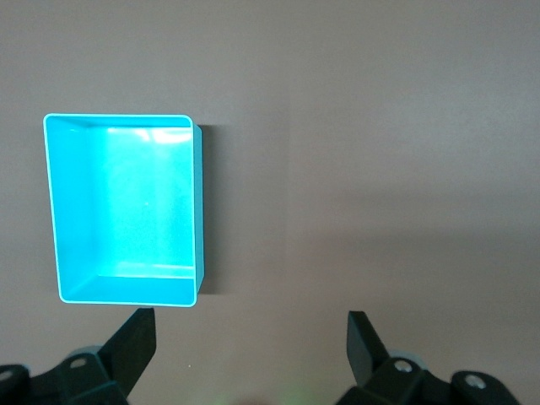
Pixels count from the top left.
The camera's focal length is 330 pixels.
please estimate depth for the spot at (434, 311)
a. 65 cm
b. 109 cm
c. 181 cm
a
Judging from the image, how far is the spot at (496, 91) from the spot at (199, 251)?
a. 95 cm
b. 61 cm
b
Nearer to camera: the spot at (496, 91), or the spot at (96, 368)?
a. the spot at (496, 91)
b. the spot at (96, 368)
b
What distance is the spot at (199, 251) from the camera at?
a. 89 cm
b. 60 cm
b
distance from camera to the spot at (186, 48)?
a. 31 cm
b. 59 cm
b
